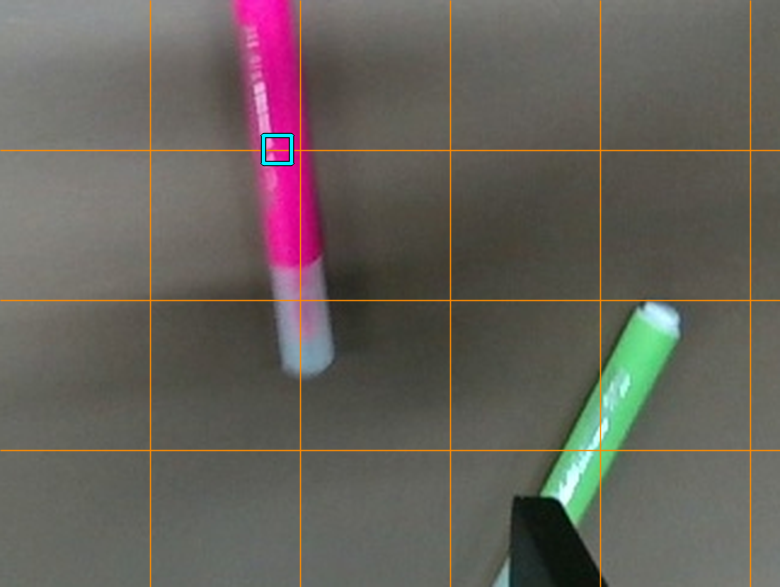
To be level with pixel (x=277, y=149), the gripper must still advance 0.115m.
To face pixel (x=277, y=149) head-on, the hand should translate 0.005m to the right and 0.056m up.
